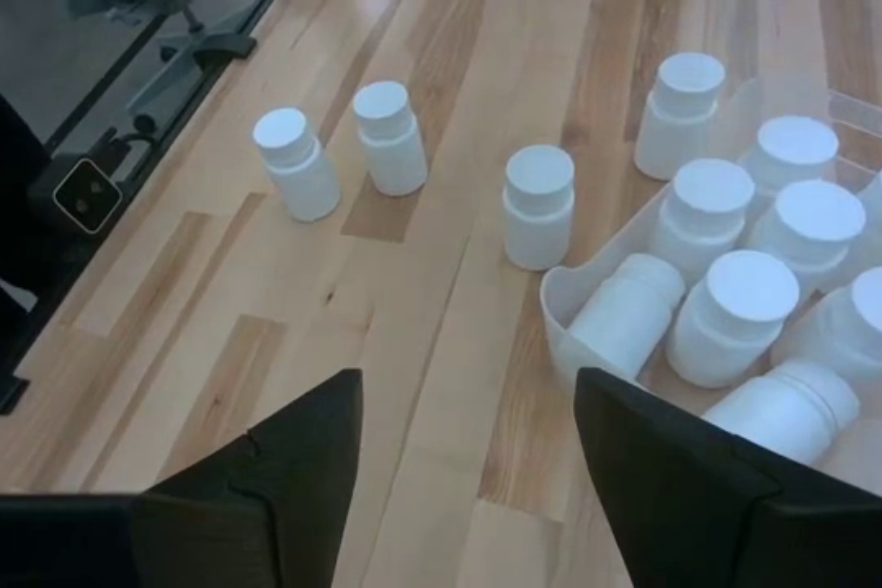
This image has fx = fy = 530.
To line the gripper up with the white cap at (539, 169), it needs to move 5.2 centimeters to the right.
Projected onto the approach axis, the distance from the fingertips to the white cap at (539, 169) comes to 19.3 centimeters.
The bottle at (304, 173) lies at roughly 34.6 centimeters from the camera.
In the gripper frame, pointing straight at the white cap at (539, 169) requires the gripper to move up.
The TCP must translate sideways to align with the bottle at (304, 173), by 8.7 centimeters to the left.
